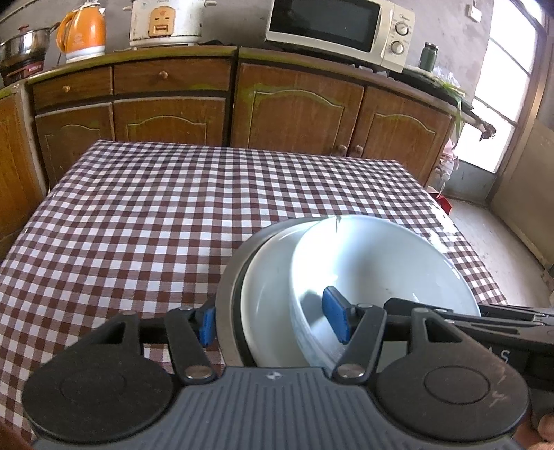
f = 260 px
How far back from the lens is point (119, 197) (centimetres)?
~39.3 cm.

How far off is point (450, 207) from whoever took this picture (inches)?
~45.1 in.

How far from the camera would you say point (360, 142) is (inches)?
~30.2 in.

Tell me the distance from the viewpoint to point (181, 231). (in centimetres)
~36.3 cm.

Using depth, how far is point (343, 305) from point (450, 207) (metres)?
~1.378 m.

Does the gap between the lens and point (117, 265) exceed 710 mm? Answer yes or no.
No.

